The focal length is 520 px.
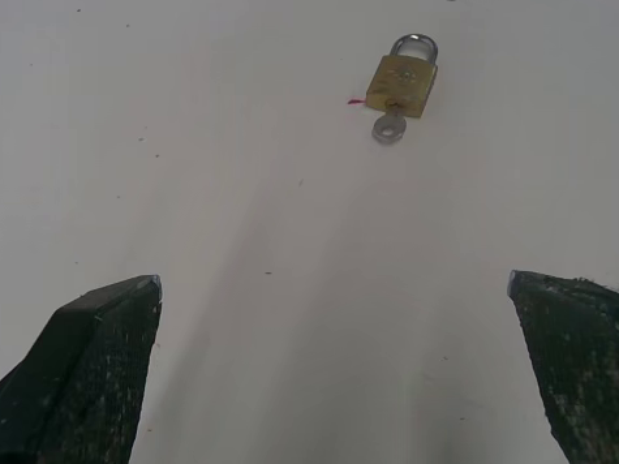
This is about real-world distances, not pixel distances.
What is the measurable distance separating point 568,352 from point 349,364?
90mm

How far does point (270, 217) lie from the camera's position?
0.195 m

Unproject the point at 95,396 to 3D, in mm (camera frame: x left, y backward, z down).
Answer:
(29, -69, 23)

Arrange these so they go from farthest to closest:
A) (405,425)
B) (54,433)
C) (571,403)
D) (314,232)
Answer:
(314,232)
(405,425)
(571,403)
(54,433)

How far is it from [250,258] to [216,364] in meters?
0.040

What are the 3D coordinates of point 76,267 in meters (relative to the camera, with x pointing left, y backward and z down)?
(0.087, -0.188, 0.013)

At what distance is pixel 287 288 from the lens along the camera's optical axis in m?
0.180

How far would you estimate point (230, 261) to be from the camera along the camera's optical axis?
187 millimetres

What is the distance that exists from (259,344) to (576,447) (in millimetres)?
107

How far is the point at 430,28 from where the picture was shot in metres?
0.232

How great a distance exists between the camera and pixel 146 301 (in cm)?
9.4

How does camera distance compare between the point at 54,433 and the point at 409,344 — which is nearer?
the point at 54,433

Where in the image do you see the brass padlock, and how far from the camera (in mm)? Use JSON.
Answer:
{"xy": [404, 81], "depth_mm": 211}

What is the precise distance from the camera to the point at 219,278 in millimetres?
183

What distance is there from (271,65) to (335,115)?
4.1cm

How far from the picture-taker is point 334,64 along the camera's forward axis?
0.229 m

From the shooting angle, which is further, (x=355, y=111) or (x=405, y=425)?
(x=355, y=111)

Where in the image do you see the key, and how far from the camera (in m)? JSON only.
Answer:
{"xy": [387, 127], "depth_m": 0.208}

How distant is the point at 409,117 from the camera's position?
8.34 inches
